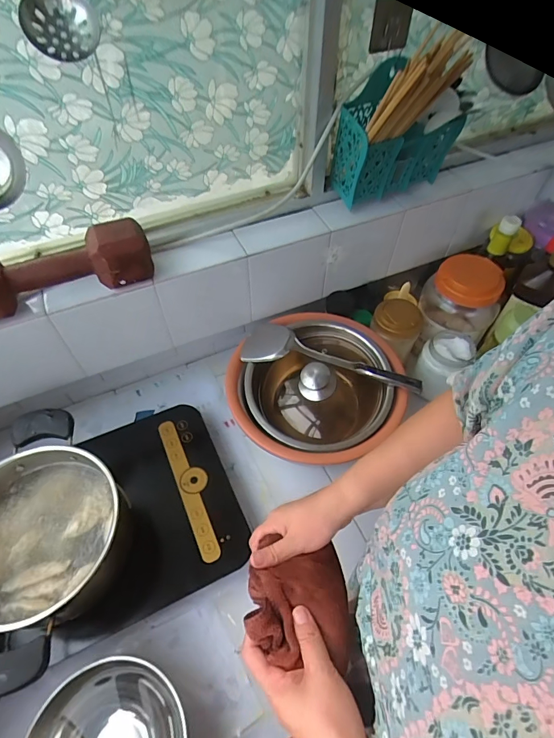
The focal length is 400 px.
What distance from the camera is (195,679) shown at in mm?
525

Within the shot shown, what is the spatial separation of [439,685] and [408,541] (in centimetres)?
8.4

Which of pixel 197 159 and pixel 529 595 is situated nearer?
pixel 529 595

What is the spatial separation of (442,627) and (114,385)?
2.328 ft

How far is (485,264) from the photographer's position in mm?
739

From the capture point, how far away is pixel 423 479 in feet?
1.07

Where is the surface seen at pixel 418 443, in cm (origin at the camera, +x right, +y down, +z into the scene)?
(15.5, 8.2, 43.9)

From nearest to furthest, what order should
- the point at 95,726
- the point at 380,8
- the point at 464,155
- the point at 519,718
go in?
the point at 519,718 < the point at 95,726 < the point at 380,8 < the point at 464,155

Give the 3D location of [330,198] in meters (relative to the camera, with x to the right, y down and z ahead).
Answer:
(0.093, -0.298, 0.699)

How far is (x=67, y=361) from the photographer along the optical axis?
0.62 metres

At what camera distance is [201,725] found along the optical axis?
0.50 meters

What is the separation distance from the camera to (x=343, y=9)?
50.5 cm

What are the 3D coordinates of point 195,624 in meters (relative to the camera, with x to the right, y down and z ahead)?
(-0.116, 0.361, 0.566)

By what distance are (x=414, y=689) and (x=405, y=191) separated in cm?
69.8

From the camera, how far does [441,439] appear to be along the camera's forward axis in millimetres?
432

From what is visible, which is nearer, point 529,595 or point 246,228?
point 529,595

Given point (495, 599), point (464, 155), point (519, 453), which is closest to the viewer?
point (495, 599)

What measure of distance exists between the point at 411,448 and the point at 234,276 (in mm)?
383

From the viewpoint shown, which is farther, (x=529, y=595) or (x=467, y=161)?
(x=467, y=161)

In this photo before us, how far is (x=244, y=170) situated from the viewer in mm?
631

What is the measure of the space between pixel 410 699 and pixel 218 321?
57.2cm

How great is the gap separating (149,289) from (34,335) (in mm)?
172

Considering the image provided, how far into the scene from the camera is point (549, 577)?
0.694ft
